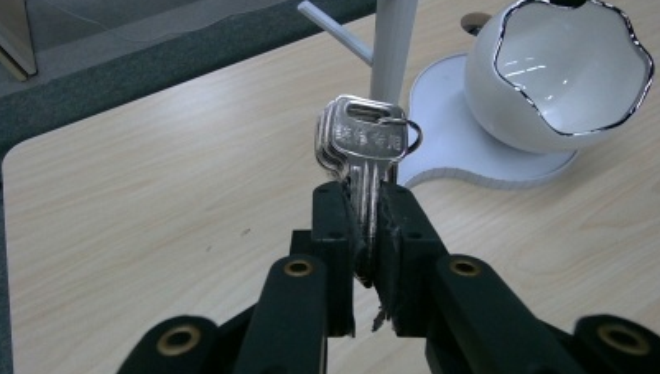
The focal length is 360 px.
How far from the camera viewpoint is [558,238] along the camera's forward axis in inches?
11.90

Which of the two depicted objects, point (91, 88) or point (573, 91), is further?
point (91, 88)

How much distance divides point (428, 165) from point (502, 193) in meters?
0.073

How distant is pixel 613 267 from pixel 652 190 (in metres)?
0.097

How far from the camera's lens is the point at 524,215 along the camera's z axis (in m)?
0.314

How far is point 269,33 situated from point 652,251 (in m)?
1.493

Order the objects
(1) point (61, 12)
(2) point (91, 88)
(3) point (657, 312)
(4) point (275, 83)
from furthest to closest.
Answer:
1. (1) point (61, 12)
2. (2) point (91, 88)
3. (4) point (275, 83)
4. (3) point (657, 312)

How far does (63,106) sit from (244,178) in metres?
1.335

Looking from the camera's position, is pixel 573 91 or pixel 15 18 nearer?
pixel 573 91

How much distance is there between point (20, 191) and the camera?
1.106ft

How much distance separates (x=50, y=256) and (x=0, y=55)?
1414 millimetres

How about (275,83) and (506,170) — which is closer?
(506,170)

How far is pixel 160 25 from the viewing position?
1.534 m

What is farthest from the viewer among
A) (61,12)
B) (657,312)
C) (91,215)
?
(61,12)

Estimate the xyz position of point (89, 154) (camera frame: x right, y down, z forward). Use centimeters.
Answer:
(-24.2, -3.3, 35.8)

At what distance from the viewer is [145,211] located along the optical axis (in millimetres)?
322

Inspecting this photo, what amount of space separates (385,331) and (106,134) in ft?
1.100

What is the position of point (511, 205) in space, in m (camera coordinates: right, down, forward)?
(0.163, 0.016, 0.319)

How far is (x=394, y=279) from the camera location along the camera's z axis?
8.1 centimetres

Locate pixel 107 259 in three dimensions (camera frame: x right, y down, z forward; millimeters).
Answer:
(-188, 61, 300)

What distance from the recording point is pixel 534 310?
10.75 inches

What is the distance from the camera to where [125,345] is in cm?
26.6

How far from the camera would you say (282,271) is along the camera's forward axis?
71 millimetres
